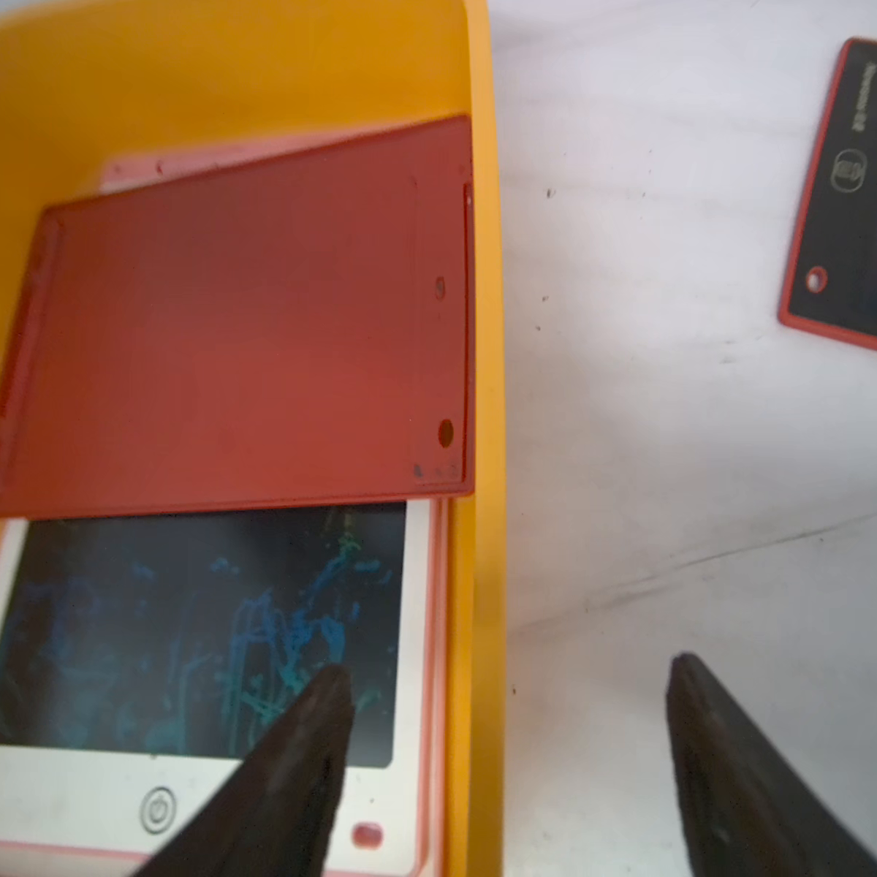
<question>how much to nudge the hand left or right for the storage box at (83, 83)
Give it in cm. Format: JSON Count right as positive.</question>
<answer>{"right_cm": -19.3}</answer>
<question>Is the white-framed tablet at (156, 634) left or right of the gripper, and by how much in cm? Format: JSON Count right as positive.</question>
<answer>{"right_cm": -12.5}</answer>
<question>In the direction the gripper is pointing, how far off is the white-framed tablet in cm? Format: JSON</question>
<answer>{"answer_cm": 6.1}</answer>
<question>From the gripper's perspective, how far above or below its aim is the storage box in cm? Format: JSON Use signs: + is down.</question>
<answer>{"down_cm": -11.6}</answer>
<question>What distance separates the storage box from the camera in cm? Format: JSON</question>
<answer>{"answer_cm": 22.1}</answer>
